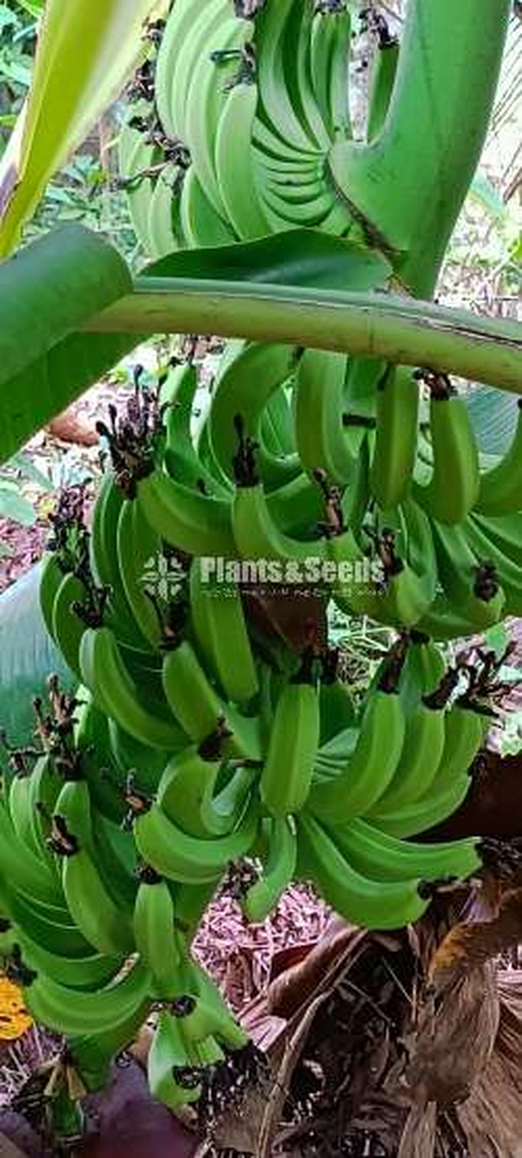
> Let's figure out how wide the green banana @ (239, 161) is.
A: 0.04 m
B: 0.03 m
B: 0.03 m
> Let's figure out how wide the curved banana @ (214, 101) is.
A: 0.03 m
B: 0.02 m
A: 0.03 m
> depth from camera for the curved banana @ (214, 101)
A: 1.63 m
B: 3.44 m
A: 1.63 m
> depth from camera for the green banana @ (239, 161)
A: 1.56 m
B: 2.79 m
A: 1.56 m
